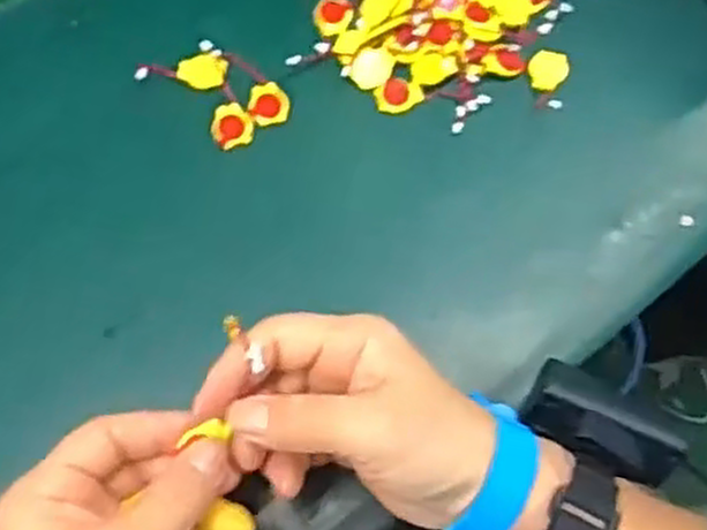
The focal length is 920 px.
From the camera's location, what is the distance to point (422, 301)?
1.605 ft

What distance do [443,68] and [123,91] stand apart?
17.4 centimetres

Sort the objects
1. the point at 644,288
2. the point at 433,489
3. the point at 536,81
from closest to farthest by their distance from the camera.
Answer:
1. the point at 433,489
2. the point at 644,288
3. the point at 536,81

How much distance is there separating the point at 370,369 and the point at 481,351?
4.79 inches

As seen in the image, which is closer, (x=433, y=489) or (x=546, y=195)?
(x=433, y=489)

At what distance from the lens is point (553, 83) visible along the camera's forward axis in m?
0.50

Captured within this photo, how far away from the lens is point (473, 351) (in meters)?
0.47

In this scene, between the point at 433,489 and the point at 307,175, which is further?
the point at 307,175

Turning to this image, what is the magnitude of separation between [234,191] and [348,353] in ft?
0.52

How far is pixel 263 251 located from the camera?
0.50 metres

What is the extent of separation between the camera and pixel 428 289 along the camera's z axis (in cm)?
48.9

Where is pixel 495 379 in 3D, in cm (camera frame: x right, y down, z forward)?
(7.2, 5.8, 46.3)

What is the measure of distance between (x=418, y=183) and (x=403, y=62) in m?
0.07

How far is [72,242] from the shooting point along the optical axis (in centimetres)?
50.0

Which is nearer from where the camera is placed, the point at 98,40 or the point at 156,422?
the point at 156,422

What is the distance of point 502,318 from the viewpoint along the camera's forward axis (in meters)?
0.47

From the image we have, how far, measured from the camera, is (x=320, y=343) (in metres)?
0.38

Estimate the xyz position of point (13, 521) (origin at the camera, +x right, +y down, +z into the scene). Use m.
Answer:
(-0.125, 0.094, 0.341)

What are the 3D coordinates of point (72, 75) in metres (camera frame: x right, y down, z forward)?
(-0.152, -0.103, 0.503)

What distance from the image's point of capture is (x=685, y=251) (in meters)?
0.47

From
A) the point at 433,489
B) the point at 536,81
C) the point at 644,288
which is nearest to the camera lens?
the point at 433,489

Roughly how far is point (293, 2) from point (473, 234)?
0.552 ft

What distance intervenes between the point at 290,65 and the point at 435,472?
0.819 ft
